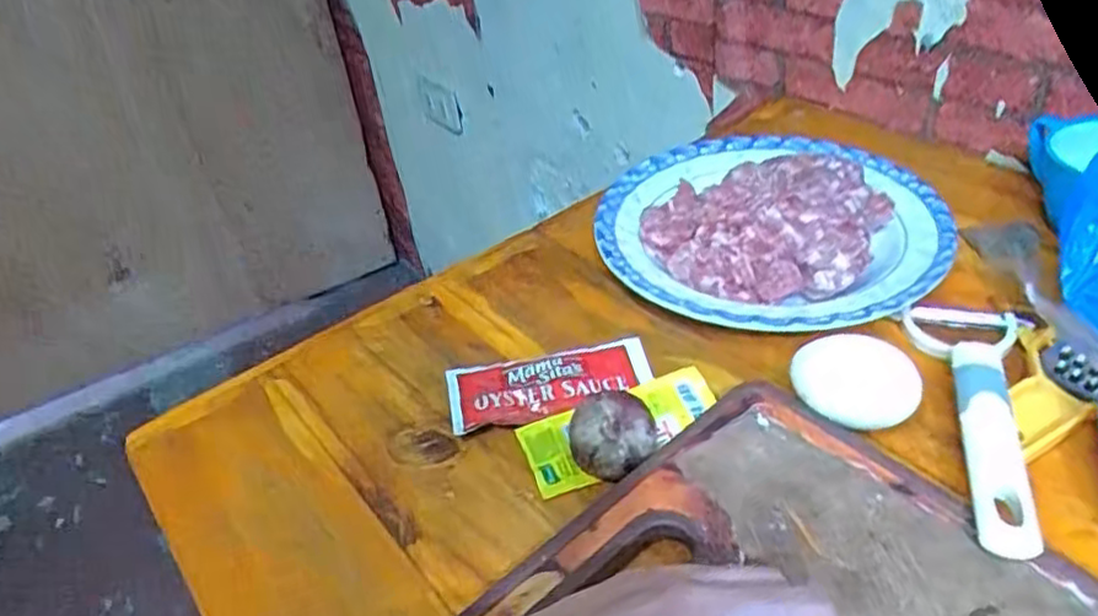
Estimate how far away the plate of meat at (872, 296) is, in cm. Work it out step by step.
Endpoints: (594, 233), (957, 233)
Actual size ≈ 23.4 cm
Size in pixels = 957 − 594 = 363 px
Focal length ≈ 750 px
Depth = focal length × actual size / size in pixels = 750 × 23.4 / 363 = 48.3 cm
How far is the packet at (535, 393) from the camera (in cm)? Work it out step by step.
Endpoints: (449, 403), (650, 367)
Actual size ≈ 11.5 cm
Size in pixels = √((650 − 449)² + (403 − 367)²) = 204 px
Depth = focal length × actual size / size in pixels = 750 × 11.5 / 204 = 42.3 cm
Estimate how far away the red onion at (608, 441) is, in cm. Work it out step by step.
Endpoints: (568, 436), (658, 436)
Actual size ≈ 4.4 cm
Size in pixels = 658 − 568 = 90 px
Depth = focal length × actual size / size in pixels = 750 × 4.4 / 90 = 36.7 cm
